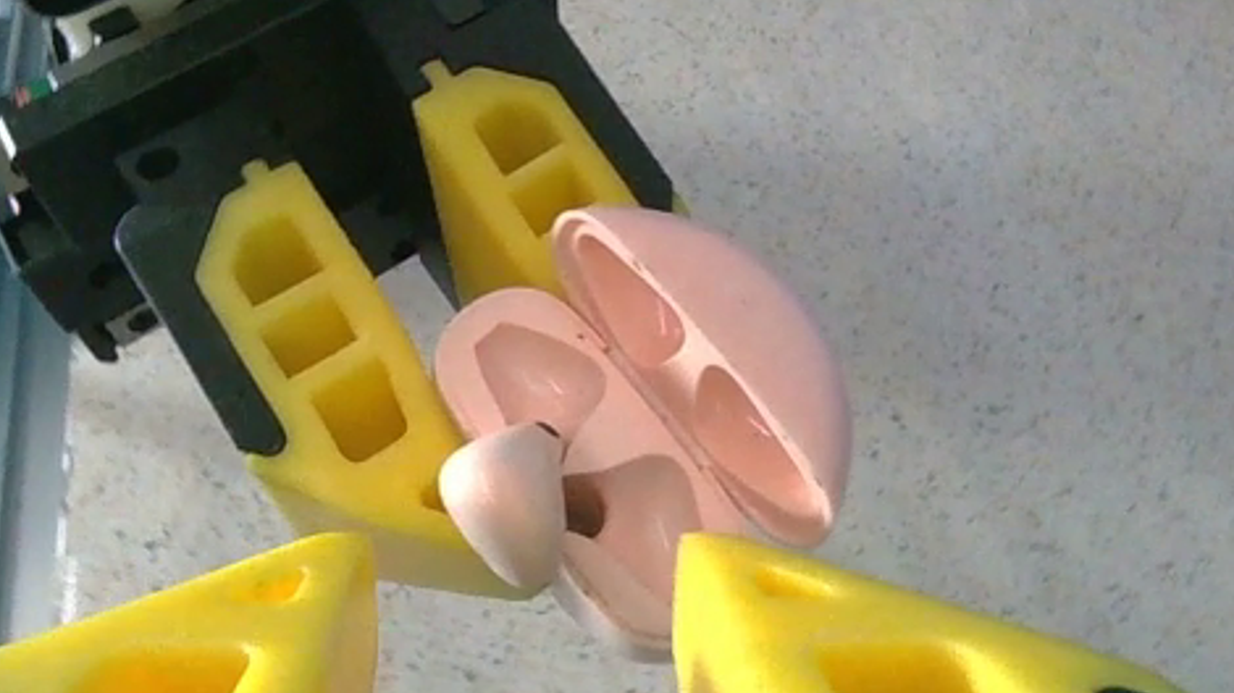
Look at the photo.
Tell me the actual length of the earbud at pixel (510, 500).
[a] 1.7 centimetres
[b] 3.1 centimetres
a
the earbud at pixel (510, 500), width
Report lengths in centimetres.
1.2 centimetres
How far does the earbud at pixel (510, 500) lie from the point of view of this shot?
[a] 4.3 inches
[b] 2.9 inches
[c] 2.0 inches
a
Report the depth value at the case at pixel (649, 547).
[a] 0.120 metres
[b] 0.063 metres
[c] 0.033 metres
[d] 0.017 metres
a
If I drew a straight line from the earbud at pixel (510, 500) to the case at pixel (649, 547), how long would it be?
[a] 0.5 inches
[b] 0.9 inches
b
